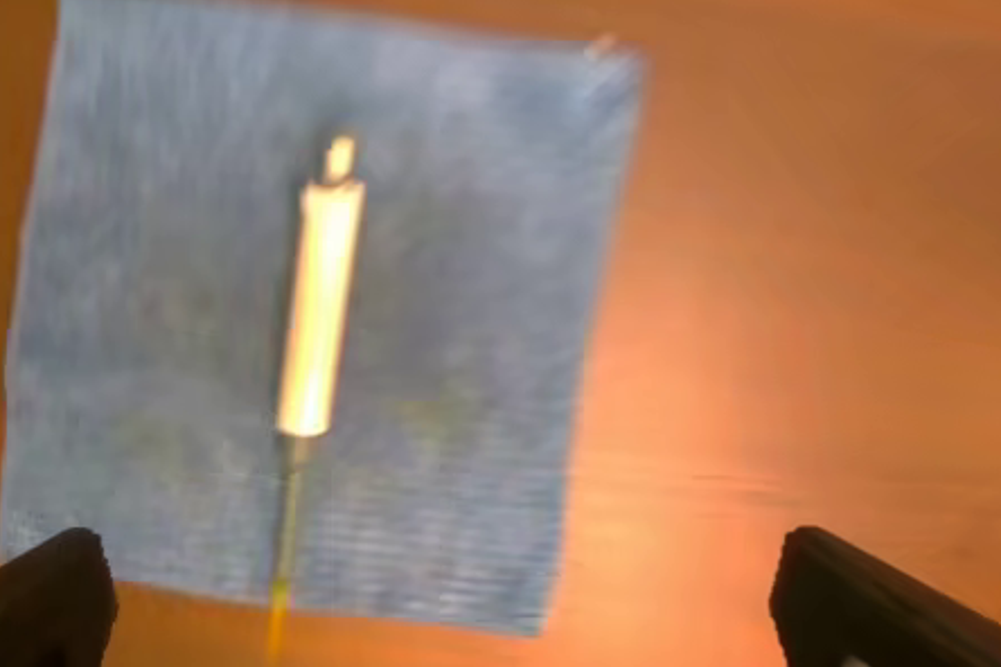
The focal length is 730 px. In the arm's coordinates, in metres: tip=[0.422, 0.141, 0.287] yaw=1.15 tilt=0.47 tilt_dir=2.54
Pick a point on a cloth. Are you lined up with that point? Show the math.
Cloth: at (210, 84)
Where the gripper would land: (408, 369)
Gap right in the picture ≈ -0.103 m
Gap up in the picture ≈ 0.145 m
Picture right, in the arm's axes = (cos(yaw), sin(yaw)) = (cos(1.15), sin(1.15)) = (0.408, 0.913)
Picture up, in the arm's axes = (-sin(yaw), cos(yaw)) = (-0.913, 0.408)
Move = gap right × picture right + gap up × picture up = -0.103 × (0.408, 0.913) + 0.145 × (-0.913, 0.408) = (-0.174, -0.035) m
New position = tip + move = (0.422, 0.141) + (-0.174, -0.035) = (0.248, 0.106) m
Length of the move = √((-0.174)² + (-0.035)²) = 0.177 m
Lined up (within 0.02 m)? 0.177 ≥ 0.02, so no
